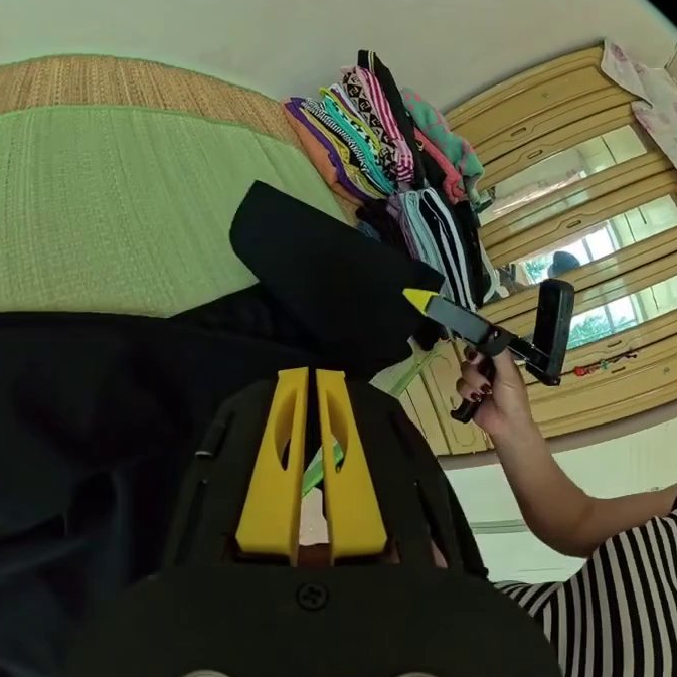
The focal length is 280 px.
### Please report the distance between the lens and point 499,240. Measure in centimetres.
139.6 centimetres

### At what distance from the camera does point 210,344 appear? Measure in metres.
0.323 metres

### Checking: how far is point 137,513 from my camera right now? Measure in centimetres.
18.5 centimetres

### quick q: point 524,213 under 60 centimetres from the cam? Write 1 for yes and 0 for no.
0

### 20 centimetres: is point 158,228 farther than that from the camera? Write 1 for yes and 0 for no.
1

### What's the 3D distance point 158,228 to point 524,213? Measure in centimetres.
165.5 centimetres

